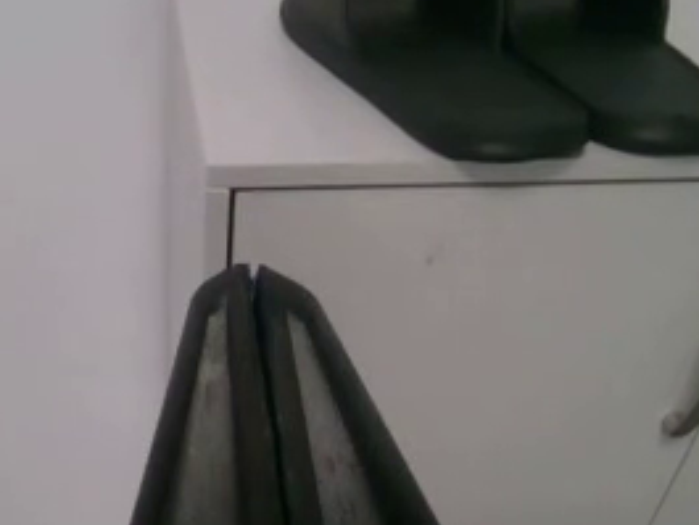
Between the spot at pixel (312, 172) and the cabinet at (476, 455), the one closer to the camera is the spot at pixel (312, 172).
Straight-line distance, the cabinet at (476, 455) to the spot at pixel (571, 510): 7 centimetres.
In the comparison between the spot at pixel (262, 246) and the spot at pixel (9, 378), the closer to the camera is the spot at pixel (262, 246).
